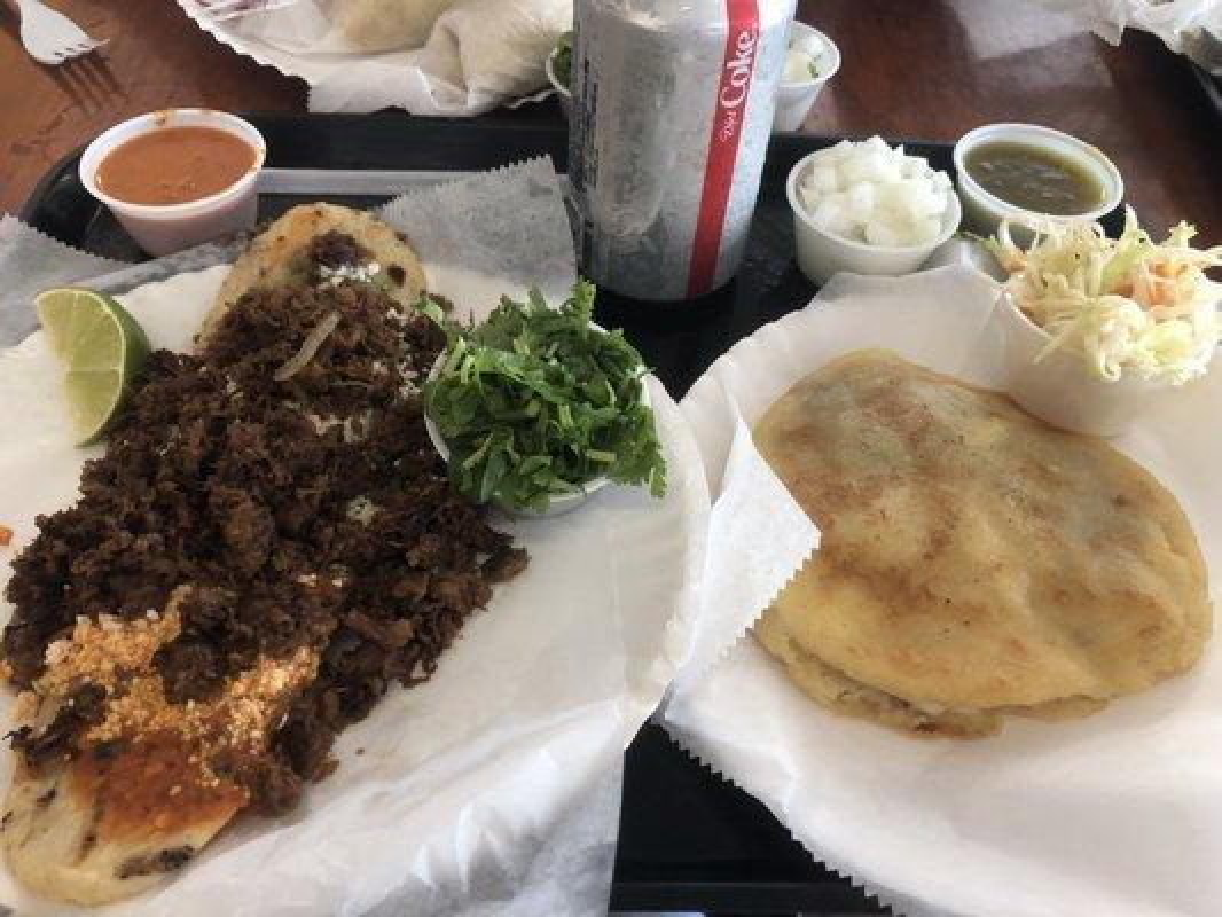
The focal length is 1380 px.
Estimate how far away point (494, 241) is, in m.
0.478
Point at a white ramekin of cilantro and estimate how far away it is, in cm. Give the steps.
Location: (542, 409)
Edge pixels: (434, 372), (661, 450)
Apparent size = √((661 − 434)² + (450 − 372)²) = 240 px
Actual size ≈ 6.9 cm
Distance from the camera = focal length × actual size / apparent size = 1380 × 6.9 / 240 = 39.7 cm
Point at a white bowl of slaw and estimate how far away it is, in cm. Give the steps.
Location: (1067, 381)
Edge pixels: (993, 319), (1136, 420)
Apparent size = √((1136 − 993)² + (420 − 319)²) = 175 px
Actual size ≈ 5.6 cm
Distance from the camera = focal length × actual size / apparent size = 1380 × 5.6 / 175 = 44.2 cm
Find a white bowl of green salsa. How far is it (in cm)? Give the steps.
Location: (1032, 177)
Edge pixels: (954, 168), (1122, 184)
Apparent size = √((1122 − 954)² + (184 − 168)²) = 169 px
Actual size ≈ 6.3 cm
Distance from the camera = focal length × actual size / apparent size = 1380 × 6.3 / 169 = 51.4 cm
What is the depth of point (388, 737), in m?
0.369
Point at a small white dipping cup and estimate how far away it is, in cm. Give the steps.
Location: (189, 214)
Edge pixels: (81, 177), (255, 191)
Apparent size = √((255 − 81)² + (191 − 177)²) = 175 px
Actual size ≈ 6.0 cm
Distance from the camera = focal length × actual size / apparent size = 1380 × 6.0 / 175 = 47.3 cm
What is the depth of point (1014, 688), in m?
0.383
